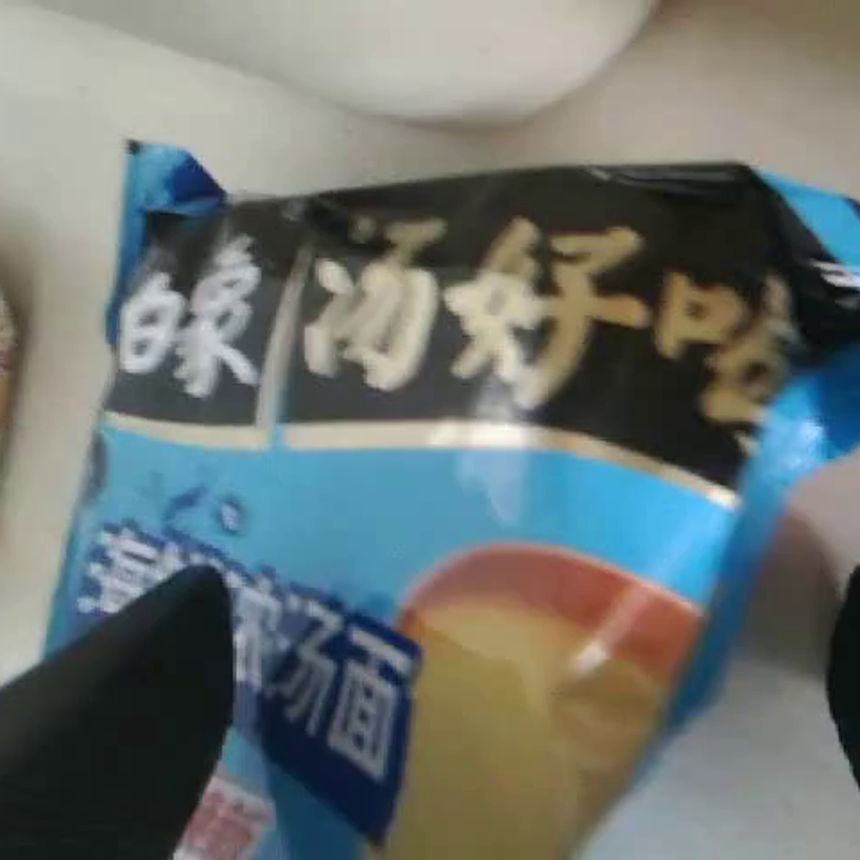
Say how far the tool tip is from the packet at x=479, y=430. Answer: about 3.4cm
